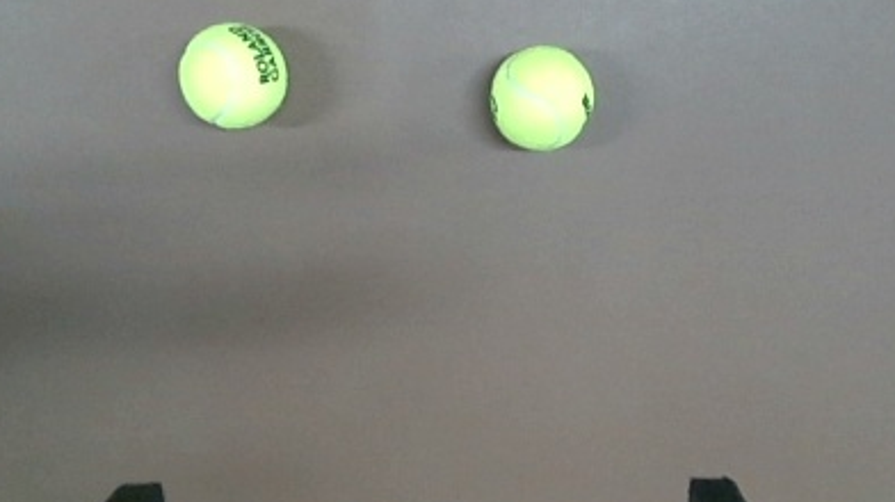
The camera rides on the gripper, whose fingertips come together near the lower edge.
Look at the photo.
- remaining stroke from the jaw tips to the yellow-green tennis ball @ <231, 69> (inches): 15.5
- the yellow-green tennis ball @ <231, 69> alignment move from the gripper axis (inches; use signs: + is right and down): (-5.6, -3.1)
